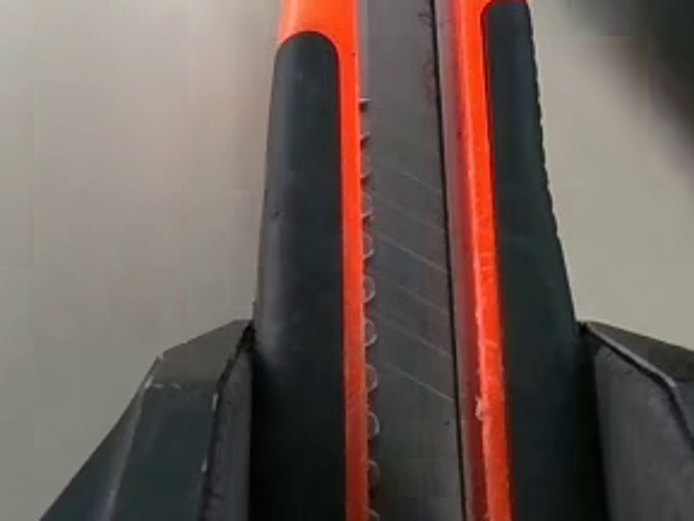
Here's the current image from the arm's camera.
camera depth of the knife at (402, 210): 4 in.
the spot at (527, 214)/the spot at (162, 15) farther from lens: The spot at (162, 15).
depth of the spot at (200, 442): 3 in.
measured depth of the spot at (13, 366): 4 in.
the spot at (147, 200) depth value: 5 in.
the spot at (395, 61) camera depth: 4 in.
